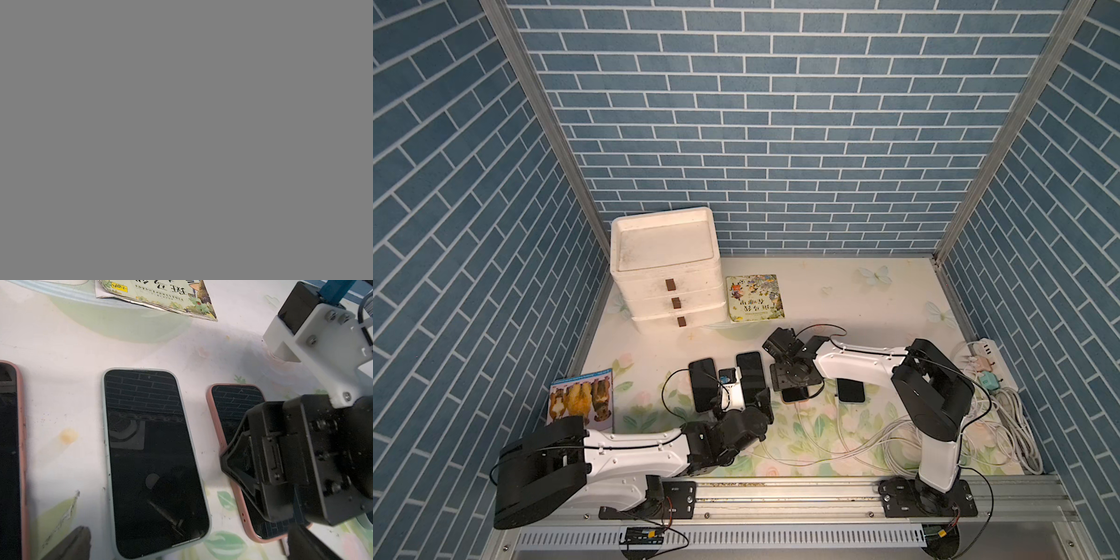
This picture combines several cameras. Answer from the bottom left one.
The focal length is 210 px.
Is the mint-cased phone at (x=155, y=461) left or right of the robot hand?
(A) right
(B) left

B

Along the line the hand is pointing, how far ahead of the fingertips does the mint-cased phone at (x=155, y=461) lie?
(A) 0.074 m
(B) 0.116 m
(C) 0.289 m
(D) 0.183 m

A

